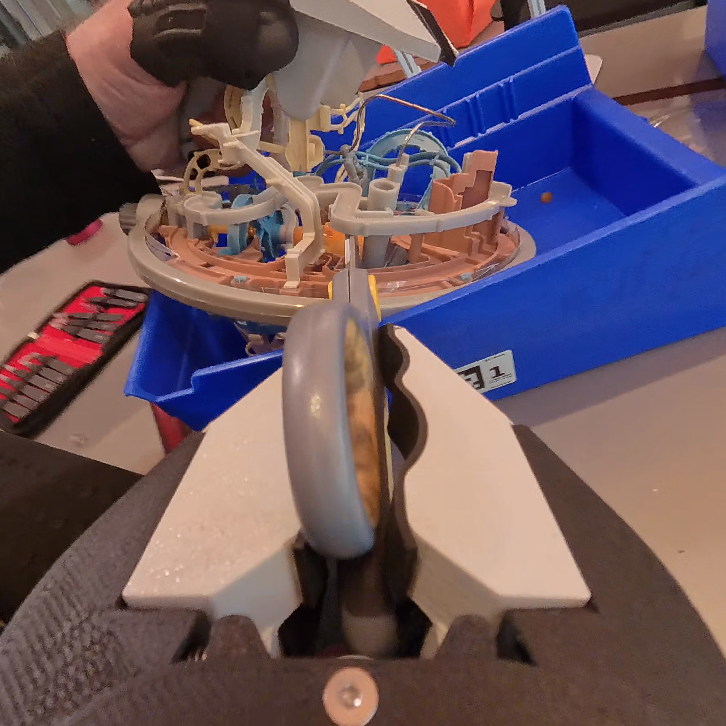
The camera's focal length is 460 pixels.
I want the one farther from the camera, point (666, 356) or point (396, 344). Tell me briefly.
Point (666, 356).
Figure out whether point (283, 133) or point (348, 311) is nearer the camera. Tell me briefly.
The nearer one is point (348, 311).
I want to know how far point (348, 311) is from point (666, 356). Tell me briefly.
approx 20.6 cm
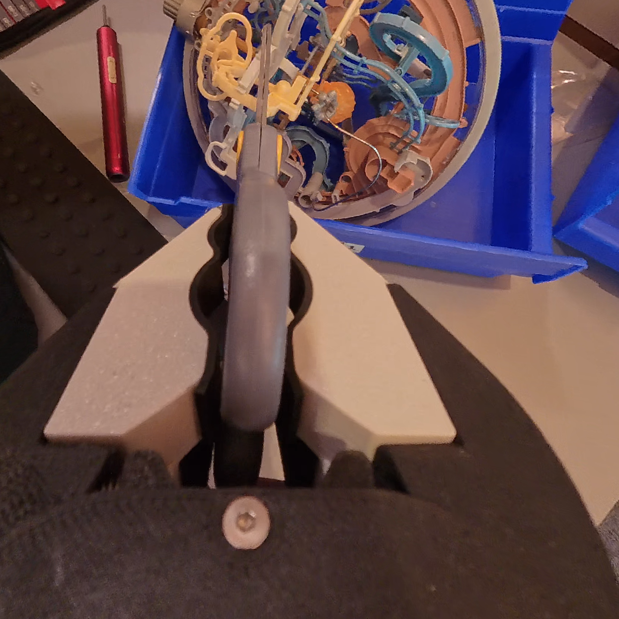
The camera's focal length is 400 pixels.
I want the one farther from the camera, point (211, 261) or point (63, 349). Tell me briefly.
Point (211, 261).
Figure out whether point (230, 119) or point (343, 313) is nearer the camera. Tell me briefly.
The nearer one is point (343, 313).
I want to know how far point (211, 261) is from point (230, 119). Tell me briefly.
approx 17.1 cm
